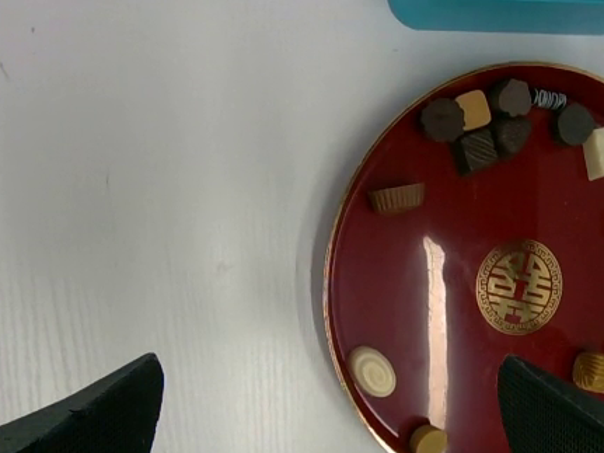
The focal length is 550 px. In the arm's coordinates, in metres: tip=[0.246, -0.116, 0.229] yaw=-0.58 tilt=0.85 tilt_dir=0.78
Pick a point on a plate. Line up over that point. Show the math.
Plate: at (453, 328)
Spot straight below the gripper: (255, 315)
Offset right in the image ≈ 0.138 m
Offset up in the image ≈ -0.011 m
Image right, in the arm's axes = (cos(yaw), sin(yaw)) = (cos(-0.58), sin(-0.58)) = (0.836, -0.548)
Image up, in the arm's axes = (-sin(yaw), cos(yaw)) = (0.548, 0.836)
Move = offset right × image right + offset up × image up = 0.138 × (0.836, -0.548) + (-0.011) × (0.548, 0.836) = (0.109, -0.085) m
Target = tip + move = (0.246, -0.116) + (0.109, -0.085) = (0.355, -0.201) m
Length of the move = √(0.109² + (-0.085)²) = 0.138 m
Lined up already (within 0.02 m)? 0.138 ≥ 0.02, so no
